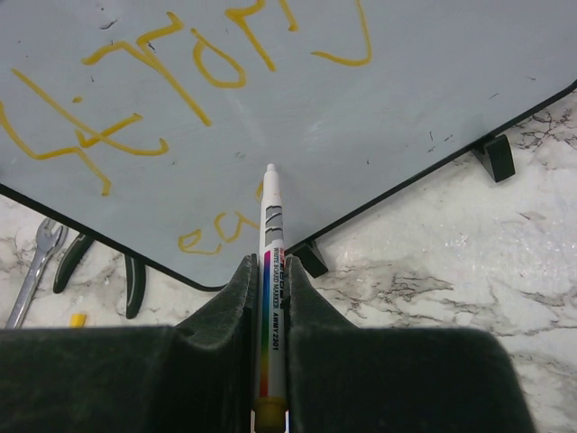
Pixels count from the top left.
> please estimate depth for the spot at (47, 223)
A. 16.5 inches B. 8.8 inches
A.
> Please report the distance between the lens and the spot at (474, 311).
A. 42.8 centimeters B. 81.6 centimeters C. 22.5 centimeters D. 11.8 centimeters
C.
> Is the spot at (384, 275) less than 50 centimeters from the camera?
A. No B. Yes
B.
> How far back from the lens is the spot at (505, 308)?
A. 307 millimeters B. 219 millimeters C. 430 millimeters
B.
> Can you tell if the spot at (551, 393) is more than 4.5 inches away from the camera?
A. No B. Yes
B.
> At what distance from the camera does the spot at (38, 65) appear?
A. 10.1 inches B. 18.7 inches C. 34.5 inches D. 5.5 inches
D.
